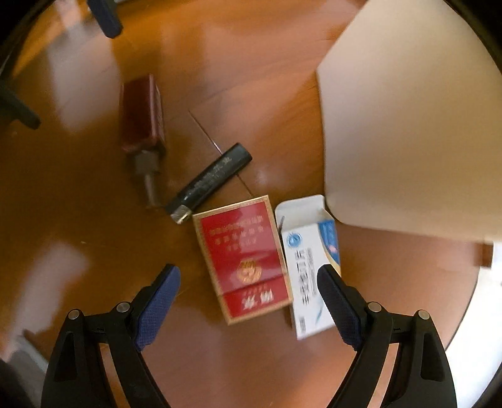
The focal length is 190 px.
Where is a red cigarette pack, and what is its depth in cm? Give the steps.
Location: (245, 257)
Opposite edges: (208, 270), (281, 250)
Apparent size = √((281 − 208)² + (270 − 250)²) = 76 px
Actual size ≈ 6.4 cm
Depth = focal length × actual size / apparent size = 190 × 6.4 / 76 = 16.0 cm
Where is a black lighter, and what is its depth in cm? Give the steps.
Location: (210, 182)
Opposite edges: (170, 216), (245, 149)
Apparent size = √((245 − 170)² + (216 − 149)²) = 101 px
Actual size ≈ 8.5 cm
Depth = focal length × actual size / apparent size = 190 × 8.5 / 101 = 16.0 cm
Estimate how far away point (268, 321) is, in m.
0.169
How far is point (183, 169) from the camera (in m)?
0.156
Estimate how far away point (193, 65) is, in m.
0.158
